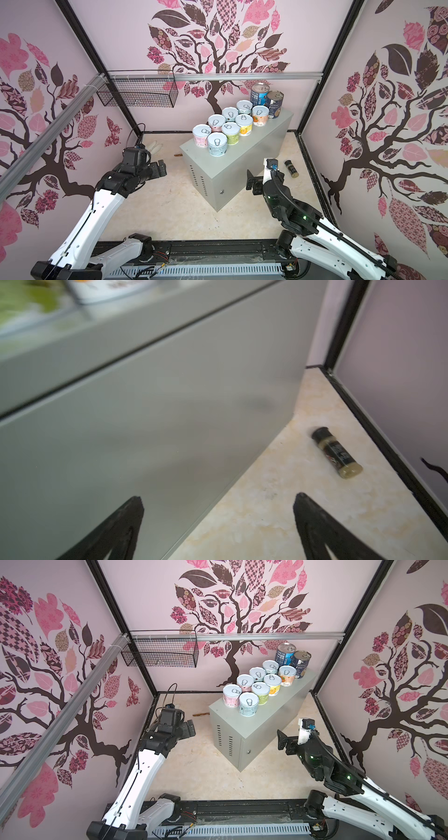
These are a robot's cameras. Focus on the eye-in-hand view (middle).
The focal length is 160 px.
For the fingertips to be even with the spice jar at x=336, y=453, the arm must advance 197 millimetres.
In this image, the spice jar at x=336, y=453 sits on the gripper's right.
